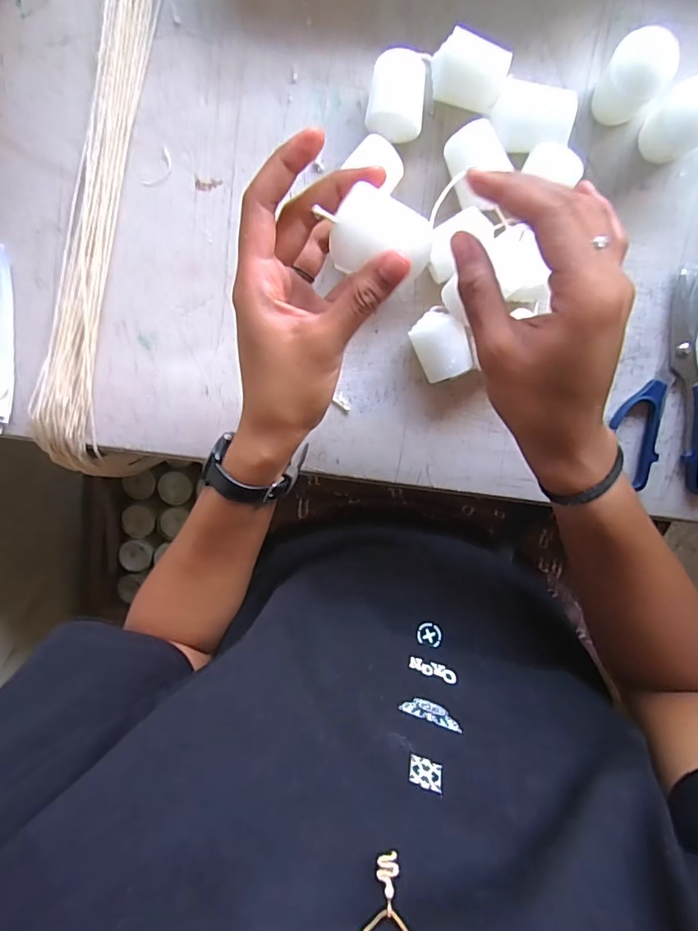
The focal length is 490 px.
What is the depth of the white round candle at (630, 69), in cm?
32.1
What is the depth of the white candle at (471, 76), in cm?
33.1
